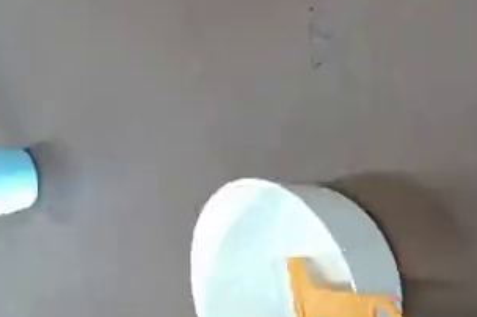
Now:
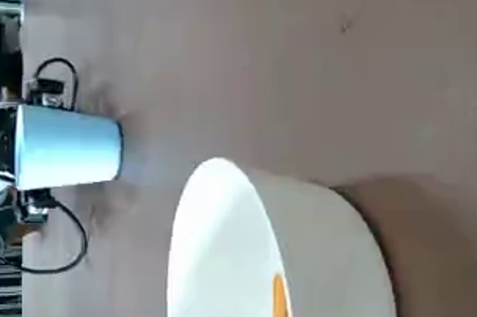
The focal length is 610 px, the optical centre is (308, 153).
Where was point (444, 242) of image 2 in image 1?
[427, 212]
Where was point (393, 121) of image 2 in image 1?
[371, 134]
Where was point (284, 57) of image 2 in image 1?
[252, 88]
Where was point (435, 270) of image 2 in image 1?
[422, 232]
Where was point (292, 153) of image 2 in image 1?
[272, 163]
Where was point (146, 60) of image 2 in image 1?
[61, 90]
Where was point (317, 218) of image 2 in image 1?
[337, 211]
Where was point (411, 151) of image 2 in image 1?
[391, 154]
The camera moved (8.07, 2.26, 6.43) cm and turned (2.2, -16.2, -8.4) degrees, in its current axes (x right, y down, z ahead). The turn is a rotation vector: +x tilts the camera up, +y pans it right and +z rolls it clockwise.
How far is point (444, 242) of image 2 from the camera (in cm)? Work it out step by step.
Match in image 1: (427, 212)
Lens distortion: small
Corrected for the turn = (427, 212) rotated by (-2.2, 16.2, 8.4) degrees = (609, 275)
Parallax in x = 609 - 444 = 165 px
Pixels from centre = 609 - 308 = 301 px
Depth = (focal length * move right - pixels from centre * move ahead) / parallax = (610 * 8.07 - 301 * 6.43) / 165 = (4922.7 - 1935.43) / 165 = 2987.27 / 165 = 18.1 cm
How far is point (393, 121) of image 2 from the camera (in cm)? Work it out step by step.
Match in image 1: (371, 134)
Lens distortion: small
Corrected for the turn = (371, 134) rotated by (-2.2, 16.2, 8.4) degrees = (556, 180)
Parallax in x = 556 - 393 = 163 px
Pixels from centre = 556 - 308 = 248 px
Depth = (focal length * move right - pixels from centre * move ahead) / parallax = (610 * 8.07 - 248 * 6.43) / 163 = (4922.7 - 1594.64) / 163 = 3328.06 / 163 = 20.4 cm
